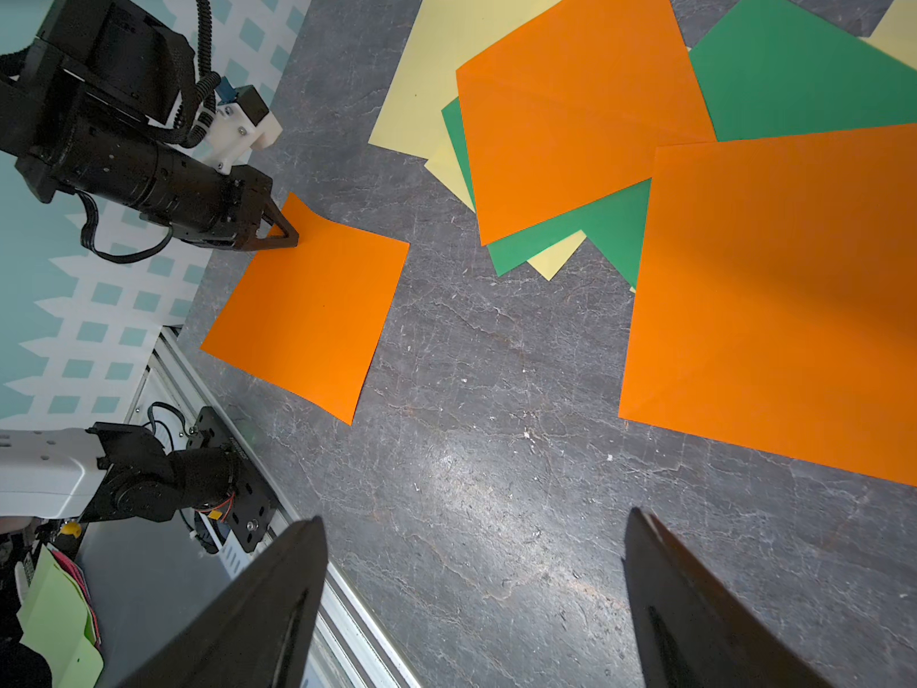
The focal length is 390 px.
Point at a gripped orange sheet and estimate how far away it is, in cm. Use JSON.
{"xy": [298, 325], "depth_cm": 47.4}
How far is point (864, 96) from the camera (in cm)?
23.8
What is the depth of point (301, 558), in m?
0.083
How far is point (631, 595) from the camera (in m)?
0.092
